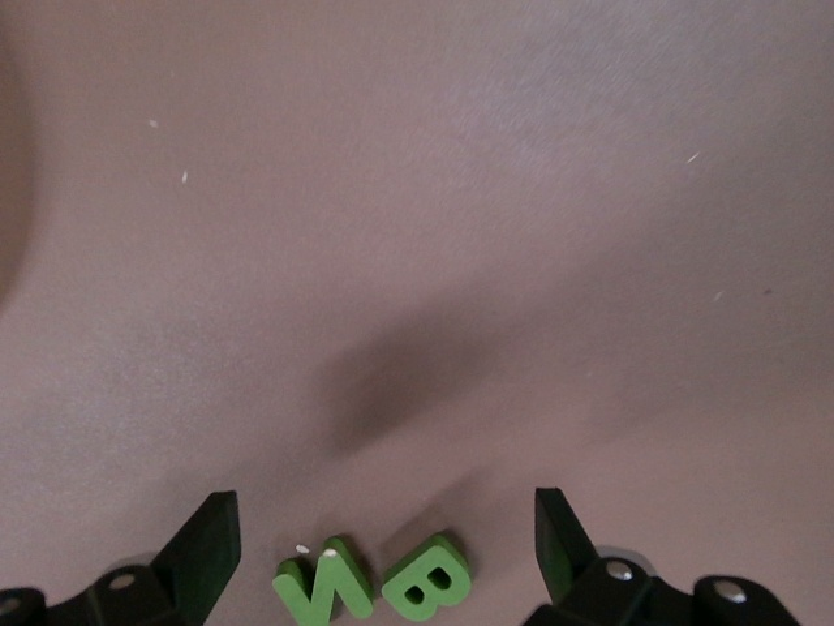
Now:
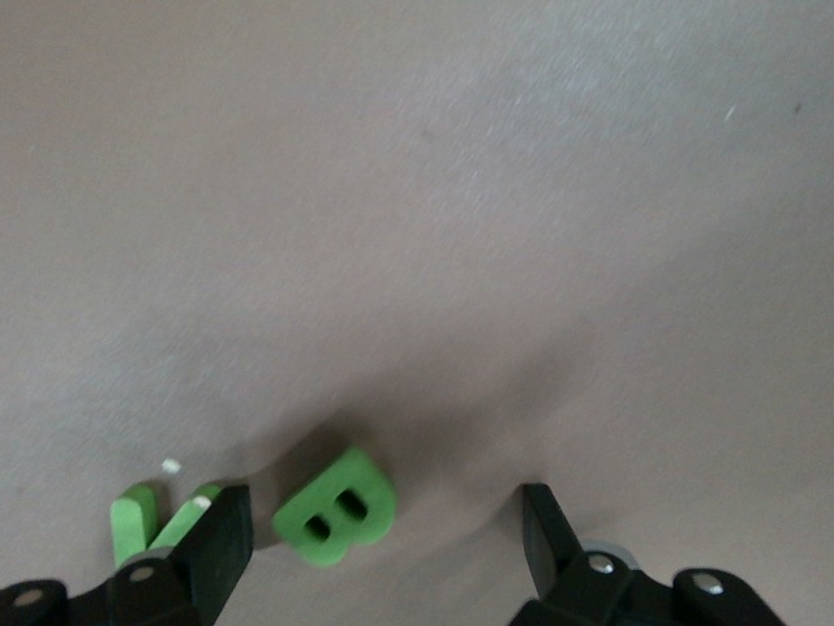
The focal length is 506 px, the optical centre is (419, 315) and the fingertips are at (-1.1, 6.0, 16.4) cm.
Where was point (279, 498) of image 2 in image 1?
[385, 574]
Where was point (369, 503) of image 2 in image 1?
[452, 576]
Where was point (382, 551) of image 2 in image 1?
[458, 606]
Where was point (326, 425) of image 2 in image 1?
[418, 520]
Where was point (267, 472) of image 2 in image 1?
[375, 553]
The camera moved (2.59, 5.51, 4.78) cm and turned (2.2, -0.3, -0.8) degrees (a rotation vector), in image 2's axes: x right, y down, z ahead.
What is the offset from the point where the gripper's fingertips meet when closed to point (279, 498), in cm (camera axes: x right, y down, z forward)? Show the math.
In image 1: (385, 574)
Lens distortion: small
Corrected for the turn = (385, 574) rotated by (-2.2, 0.3, 0.8) degrees = (383, 598)
Parallax in x = 383 - 279 = 104 px
Pixels from centre = 383 - 419 = -36 px
Depth = (focal length · move right - pixels from centre · move ahead) / parallax = (506 · 2.59 - (-36) · 4.78) / 104 = (1310.54 - (-172.08)) / 104 = 1482.62 / 104 = 14.3 cm
Right of the camera = (x - centre x) · depth / focal length = (279 - 419) · 14.3 / 506 = -4.0 cm
Down from the camera = (y - centre y) · depth / focal length = (498 - 315) · 14.3 / 506 = 5.2 cm
From the fingertips = (right, down, depth) - fingertips = (-4.0, 5.2, 14.3) - (-1.1, 6.0, 16.4) = (-2.9, -0.8, -2.1) cm
Would the fingertips close on that exact spot? maybe
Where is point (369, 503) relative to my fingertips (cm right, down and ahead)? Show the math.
In image 1: (452, 576)
Lens distortion: small
Corrected for the turn = (452, 576) rotated by (-2.2, 0.3, 0.8) degrees = (452, 602)
Parallax in y = 602 - 503 = 99 px
Pixels from centre = 602 - 315 = 287 px
Depth = (focal length · move down - pixels from centre · move ahead) / parallax = (506 · 5.51 - 287 · 4.78) / 99 = (2788.06 - 1371.86) / 99 = 1416.2 / 99 = 14.3 cm
Right of the camera = (x - centre x) · depth / focal length = (369 - 419) · 14.3 / 506 = -1.4 cm
Down from the camera = (y - centre y) · depth / focal length = (503 - 315) · 14.3 / 506 = 5.3 cm
From the fingertips = (right, down, depth) - fingertips = (-1.4, 5.3, 14.3) - (-1.1, 6.0, 16.4) = (-0.3, -0.7, -2.1) cm
Would the fingertips close on that exact spot? yes
